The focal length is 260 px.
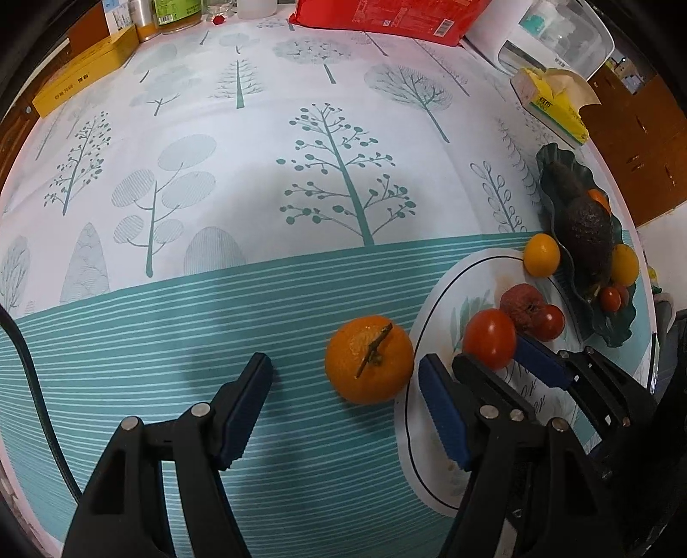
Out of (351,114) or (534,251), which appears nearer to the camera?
(534,251)

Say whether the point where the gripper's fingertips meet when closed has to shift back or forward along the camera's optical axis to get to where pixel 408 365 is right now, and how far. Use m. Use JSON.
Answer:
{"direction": "back", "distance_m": 0.026}

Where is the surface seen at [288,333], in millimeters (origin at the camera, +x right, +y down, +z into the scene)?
(-26, 21, 128)

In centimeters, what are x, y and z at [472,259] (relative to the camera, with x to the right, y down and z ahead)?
(8.7, -2.1, 16.0)

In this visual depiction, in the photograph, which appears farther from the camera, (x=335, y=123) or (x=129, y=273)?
(x=335, y=123)

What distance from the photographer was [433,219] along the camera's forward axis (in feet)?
0.526

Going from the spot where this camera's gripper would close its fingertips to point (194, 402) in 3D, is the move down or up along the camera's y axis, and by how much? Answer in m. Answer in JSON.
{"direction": "down", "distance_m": 0.022}

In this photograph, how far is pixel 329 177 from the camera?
0.502 ft

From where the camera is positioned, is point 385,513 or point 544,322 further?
point 544,322

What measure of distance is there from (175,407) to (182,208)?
0.112m

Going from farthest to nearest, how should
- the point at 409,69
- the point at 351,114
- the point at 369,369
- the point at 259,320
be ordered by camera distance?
the point at 409,69 > the point at 351,114 > the point at 259,320 > the point at 369,369

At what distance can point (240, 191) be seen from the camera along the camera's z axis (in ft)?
0.459

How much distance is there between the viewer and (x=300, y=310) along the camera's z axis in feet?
0.432

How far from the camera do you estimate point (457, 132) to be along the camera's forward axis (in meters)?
0.192

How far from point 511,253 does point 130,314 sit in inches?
10.08

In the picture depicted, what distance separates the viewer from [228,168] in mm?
142

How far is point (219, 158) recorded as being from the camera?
0.468ft

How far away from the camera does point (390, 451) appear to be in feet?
0.401

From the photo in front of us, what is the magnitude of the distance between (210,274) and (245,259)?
0.067ft

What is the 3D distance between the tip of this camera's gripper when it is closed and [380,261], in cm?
5.8

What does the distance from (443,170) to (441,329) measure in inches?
4.66

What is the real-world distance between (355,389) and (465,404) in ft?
0.142

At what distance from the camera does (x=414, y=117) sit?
0.185m

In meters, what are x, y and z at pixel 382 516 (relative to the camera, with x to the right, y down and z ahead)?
(0.024, 0.132, 0.112)

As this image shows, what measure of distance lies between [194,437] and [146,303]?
0.091 meters

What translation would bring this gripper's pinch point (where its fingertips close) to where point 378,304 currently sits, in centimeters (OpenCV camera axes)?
(2.0, -2.7, 0.9)

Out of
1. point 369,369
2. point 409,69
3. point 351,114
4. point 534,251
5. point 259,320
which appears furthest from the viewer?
point 409,69
